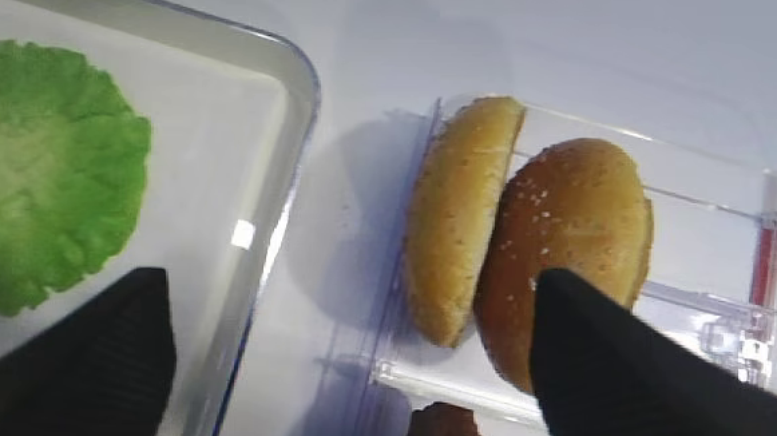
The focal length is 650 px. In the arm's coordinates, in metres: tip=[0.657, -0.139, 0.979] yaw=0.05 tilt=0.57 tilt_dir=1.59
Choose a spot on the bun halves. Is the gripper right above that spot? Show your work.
Bun halves: pixel (570, 256)
Spot straight below the gripper: (344, 296)
Gap right in the image ≈ 0.069 m
Gap up in the image ≈ 0.014 m
Image right, in the arm's axes = (cos(yaw), sin(yaw)) = (cos(0.05), sin(0.05)) = (0.999, 0.050)
Image up, in the arm's axes = (-sin(yaw), cos(yaw)) = (-0.050, 0.999)
Move = gap right × image right + gap up × image up = 0.069 × (0.999, 0.050) + 0.014 × (-0.050, 0.999) = (0.068, 0.017) m
New position = tip + move = (0.657, -0.139) + (0.068, 0.017) = (0.725, -0.122) m
Distance to move = √(0.068² + 0.017²) = 0.070 m
Lined up (within 0.02 m)? 0.070 ≥ 0.02, so no
